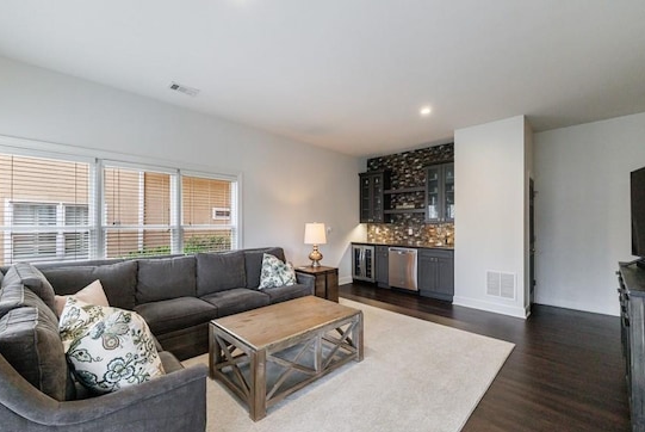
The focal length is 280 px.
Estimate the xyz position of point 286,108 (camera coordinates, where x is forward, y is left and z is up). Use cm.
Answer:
(363, 47, 139)

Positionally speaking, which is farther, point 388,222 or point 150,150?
point 388,222

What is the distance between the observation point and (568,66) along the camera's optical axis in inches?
106

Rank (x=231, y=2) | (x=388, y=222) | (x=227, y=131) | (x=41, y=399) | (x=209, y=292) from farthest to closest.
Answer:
(x=388, y=222) > (x=227, y=131) > (x=209, y=292) > (x=231, y=2) > (x=41, y=399)

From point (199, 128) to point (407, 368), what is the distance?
372cm

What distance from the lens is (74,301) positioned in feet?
4.98

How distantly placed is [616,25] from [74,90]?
477cm

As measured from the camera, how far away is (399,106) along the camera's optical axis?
11.9ft

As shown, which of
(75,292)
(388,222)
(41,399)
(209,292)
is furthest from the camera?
(388,222)

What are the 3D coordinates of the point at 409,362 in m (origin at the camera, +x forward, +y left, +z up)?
(2.66, -0.80, -1.36)

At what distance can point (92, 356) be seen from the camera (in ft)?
3.94

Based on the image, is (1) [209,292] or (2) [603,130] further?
(2) [603,130]

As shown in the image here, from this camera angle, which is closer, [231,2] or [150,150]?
[231,2]

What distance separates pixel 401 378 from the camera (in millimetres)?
2377

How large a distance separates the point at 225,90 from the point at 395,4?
1997mm

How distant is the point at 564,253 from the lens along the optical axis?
4533 millimetres

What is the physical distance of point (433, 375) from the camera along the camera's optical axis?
8.01 feet

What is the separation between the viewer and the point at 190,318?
8.69 feet

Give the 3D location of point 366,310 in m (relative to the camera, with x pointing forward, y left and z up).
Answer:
(4.15, -0.63, -1.39)

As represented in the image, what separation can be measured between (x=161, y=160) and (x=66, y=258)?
4.69 feet

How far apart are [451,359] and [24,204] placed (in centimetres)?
432

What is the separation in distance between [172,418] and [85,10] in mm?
2618

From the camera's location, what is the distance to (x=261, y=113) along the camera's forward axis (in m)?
3.84
